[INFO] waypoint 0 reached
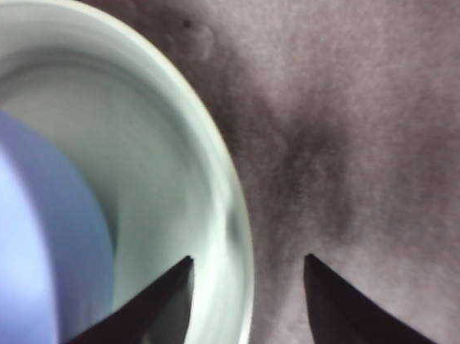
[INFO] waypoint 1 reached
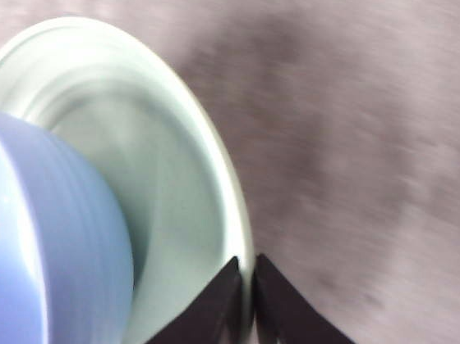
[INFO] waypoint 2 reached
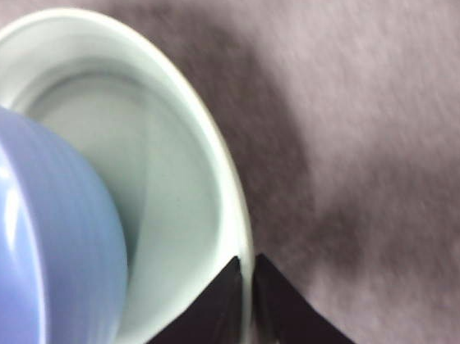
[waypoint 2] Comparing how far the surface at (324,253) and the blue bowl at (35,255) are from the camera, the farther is the surface at (324,253).
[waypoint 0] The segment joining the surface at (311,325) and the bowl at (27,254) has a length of 92 mm.
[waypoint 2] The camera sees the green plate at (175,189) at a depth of 147 mm.
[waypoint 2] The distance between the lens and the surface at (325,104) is 129 mm.
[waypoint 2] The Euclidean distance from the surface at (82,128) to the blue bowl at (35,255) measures 78 mm.
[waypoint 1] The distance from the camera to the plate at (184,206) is 146 mm.
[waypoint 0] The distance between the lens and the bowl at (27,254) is 122 mm.
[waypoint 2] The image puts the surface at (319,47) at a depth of 131 mm.
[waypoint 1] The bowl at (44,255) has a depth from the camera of 107 mm.
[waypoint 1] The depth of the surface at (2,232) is 185 mm.
